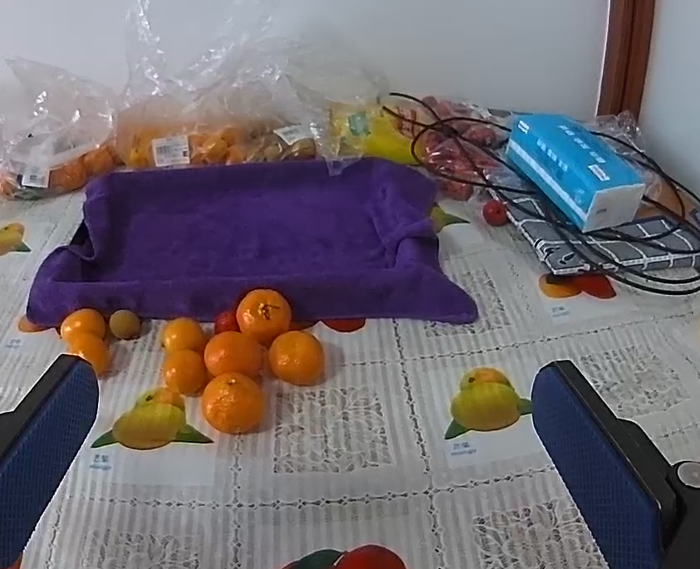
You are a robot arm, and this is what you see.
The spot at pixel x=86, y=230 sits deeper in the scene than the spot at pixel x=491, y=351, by 7.4 cm.
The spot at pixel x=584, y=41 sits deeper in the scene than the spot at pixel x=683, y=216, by 14.4 cm.
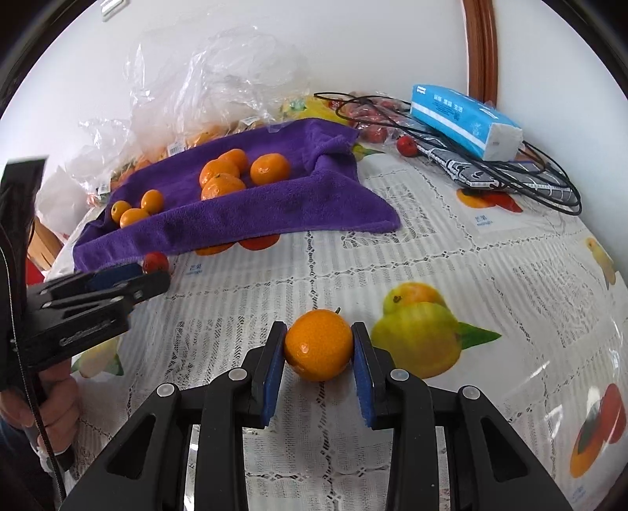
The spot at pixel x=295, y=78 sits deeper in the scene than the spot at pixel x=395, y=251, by 10.0 cm.
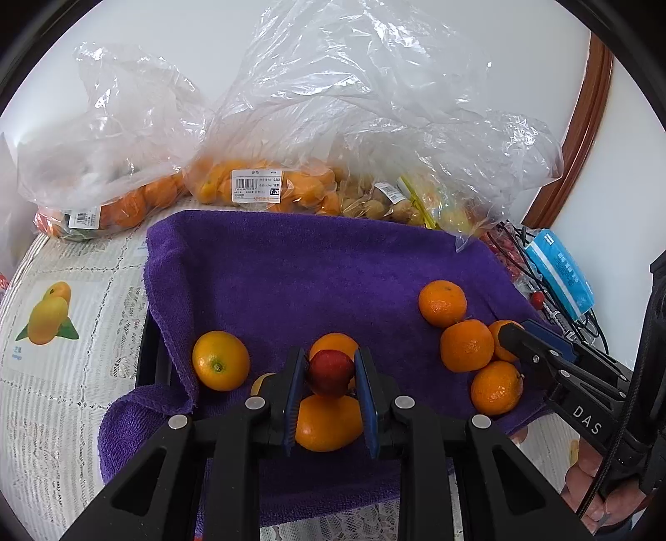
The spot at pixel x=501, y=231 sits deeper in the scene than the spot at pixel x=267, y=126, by 13.3 cm.
